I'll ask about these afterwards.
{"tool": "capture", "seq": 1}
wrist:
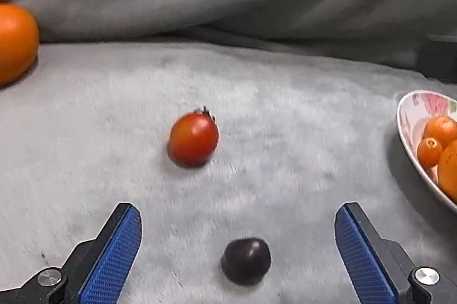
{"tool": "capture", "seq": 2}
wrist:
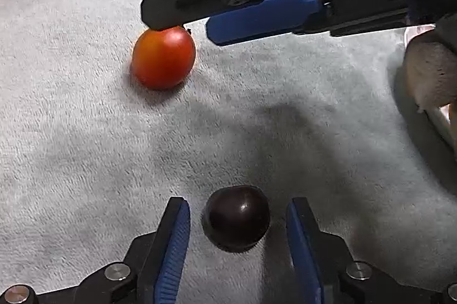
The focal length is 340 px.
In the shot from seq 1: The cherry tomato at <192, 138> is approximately 4 cm in width.
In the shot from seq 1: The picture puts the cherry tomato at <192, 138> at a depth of 21 cm.
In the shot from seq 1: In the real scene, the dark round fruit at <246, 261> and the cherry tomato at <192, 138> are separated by 8 cm, point to point.
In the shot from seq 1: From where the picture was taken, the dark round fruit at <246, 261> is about 16 cm away.
